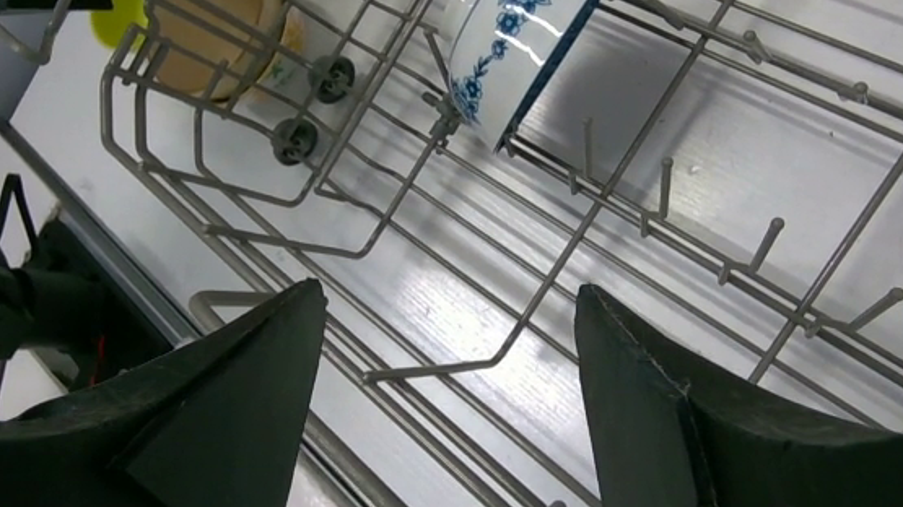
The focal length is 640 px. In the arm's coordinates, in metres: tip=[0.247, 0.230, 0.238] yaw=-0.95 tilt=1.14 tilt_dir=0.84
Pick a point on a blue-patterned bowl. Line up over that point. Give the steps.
Blue-patterned bowl: at (514, 17)
Where the gripper would land: (641, 333)
Offset right in the image ≈ -0.020 m
Offset up in the image ≈ 0.127 m
Image right, in the arm's axes = (cos(yaw), sin(yaw)) = (cos(-0.95), sin(-0.95)) = (0.582, -0.813)
Image up, in the arm's axes = (-sin(yaw), cos(yaw)) = (0.813, 0.582)
Move = offset right × image right + offset up × image up = -0.020 × (0.582, -0.813) + 0.127 × (0.813, 0.582) = (0.092, 0.090) m
New position = tip + move = (0.247, 0.230) + (0.092, 0.090) = (0.339, 0.320) m
Length of the move = √(0.092² + 0.090²) = 0.129 m
Lined up before moving (within 0.02 m)? 0.129 ≥ 0.02, so no
